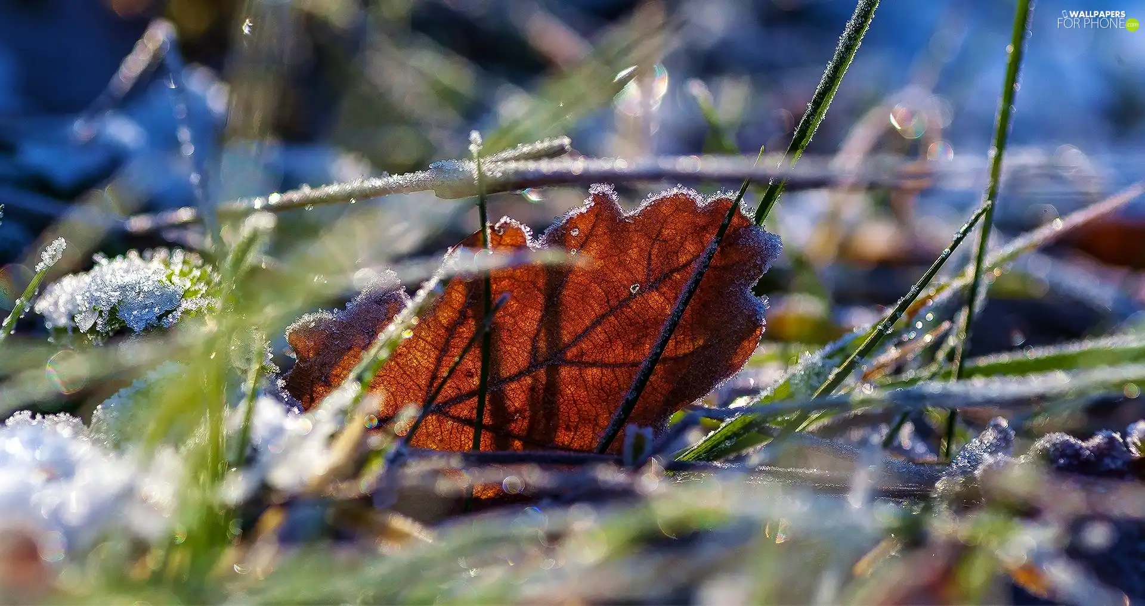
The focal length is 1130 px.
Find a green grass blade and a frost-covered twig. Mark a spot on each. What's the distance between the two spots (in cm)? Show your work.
Green grass blade: pixel (486, 295), depth ≈ 14.0 cm
Frost-covered twig: pixel (597, 174), depth ≈ 15.1 cm
Difference in the image plane ≈ 2.2 cm
Depth difference = 15.1 − 14.0 = 1.1 cm
Distance = √(difference in the image plane² + depth difference²) = √(2.2² + 1.1²) = 2.5 cm
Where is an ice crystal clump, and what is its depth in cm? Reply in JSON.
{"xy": [129, 293], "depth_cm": 14.8}
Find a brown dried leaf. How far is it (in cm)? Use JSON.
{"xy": [561, 327], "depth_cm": 15.0}
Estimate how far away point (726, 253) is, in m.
0.15
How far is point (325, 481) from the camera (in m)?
0.12
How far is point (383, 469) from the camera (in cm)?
12.2
